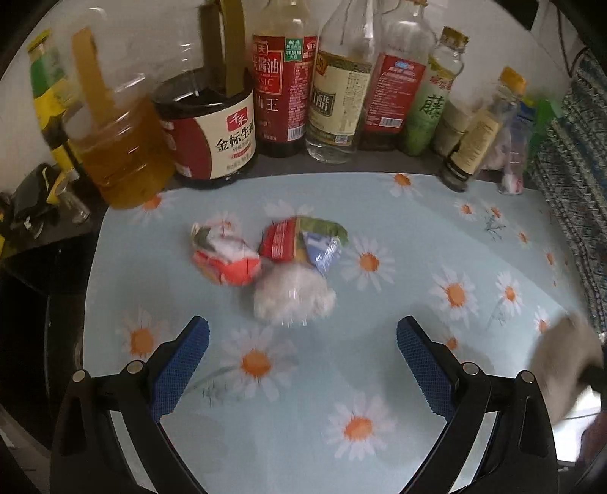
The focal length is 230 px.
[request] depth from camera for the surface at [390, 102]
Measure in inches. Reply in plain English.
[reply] Its depth is about 8.6 inches.
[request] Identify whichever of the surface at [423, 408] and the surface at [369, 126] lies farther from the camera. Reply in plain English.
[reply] It's the surface at [369, 126].
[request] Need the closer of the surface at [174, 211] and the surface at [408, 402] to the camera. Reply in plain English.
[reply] The surface at [408, 402] is nearer.
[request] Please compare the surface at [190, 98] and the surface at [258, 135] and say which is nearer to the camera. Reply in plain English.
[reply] Going with the surface at [190, 98].
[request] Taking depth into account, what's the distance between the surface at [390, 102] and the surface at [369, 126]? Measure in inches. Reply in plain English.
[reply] Around 1.7 inches.
